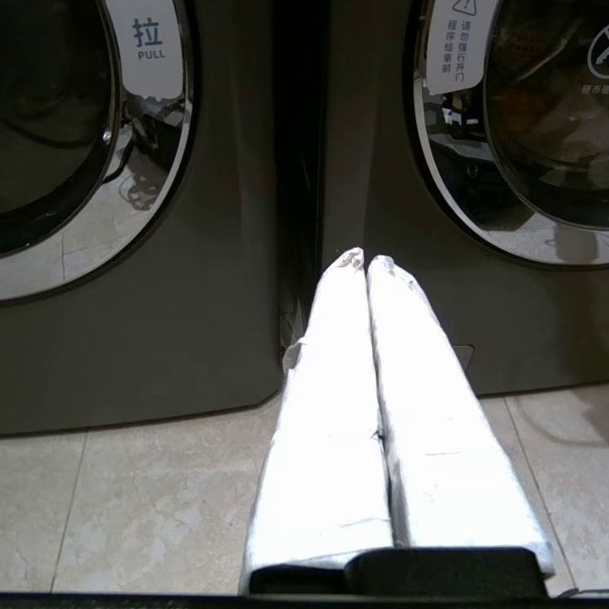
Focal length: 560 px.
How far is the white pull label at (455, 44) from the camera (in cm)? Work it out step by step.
True size: about 5.5 cm
Edge pixels: (428, 40), (485, 50)
Apparent size = sqrt((485 - 428)^2 + (50 - 40)^2) = 58 px
Distance = focal length * true size / apparent size = 560 * 5.5 / 58 = 53.1 cm
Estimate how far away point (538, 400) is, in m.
0.92
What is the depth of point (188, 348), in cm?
76.0
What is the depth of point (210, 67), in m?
0.51
